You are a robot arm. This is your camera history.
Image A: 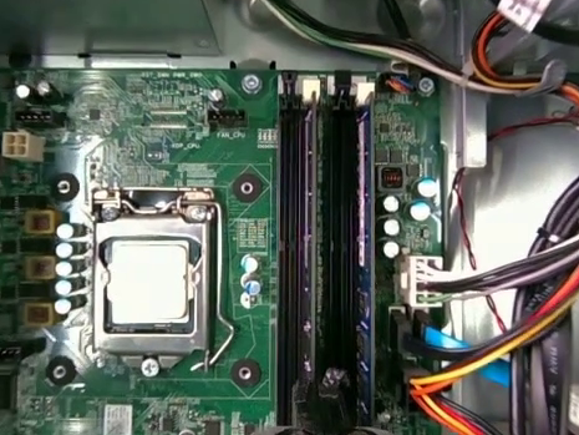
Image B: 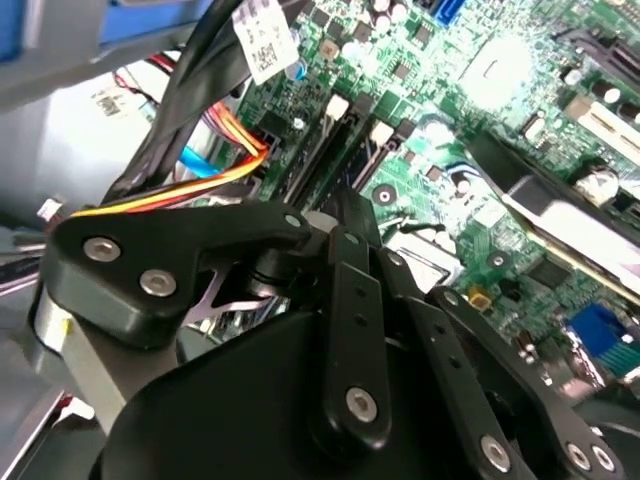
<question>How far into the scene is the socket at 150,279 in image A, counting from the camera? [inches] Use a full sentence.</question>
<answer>The socket at 150,279 in image A is at a depth of 7.7 inches.</answer>
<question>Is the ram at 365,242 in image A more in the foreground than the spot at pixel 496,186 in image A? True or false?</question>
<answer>true</answer>
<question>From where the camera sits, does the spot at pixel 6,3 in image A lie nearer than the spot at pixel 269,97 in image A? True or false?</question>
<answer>true</answer>
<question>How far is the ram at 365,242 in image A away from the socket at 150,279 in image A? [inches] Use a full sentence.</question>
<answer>A straight line from the ram at 365,242 in image A to the socket at 150,279 in image A would be 3.4 inches long.</answer>
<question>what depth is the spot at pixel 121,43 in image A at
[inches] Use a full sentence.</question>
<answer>Relative to the camera, the spot at pixel 121,43 in image A sits at a depth of 7.8 inches.</answer>
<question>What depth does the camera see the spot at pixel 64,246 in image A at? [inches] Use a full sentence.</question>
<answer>The spot at pixel 64,246 in image A lies at roughly 7.7 inches from the camera.</answer>
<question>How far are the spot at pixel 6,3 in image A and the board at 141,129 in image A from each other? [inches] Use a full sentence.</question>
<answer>The distance from the spot at pixel 6,3 in image A to the board at 141,129 in image A is 2.5 inches.</answer>
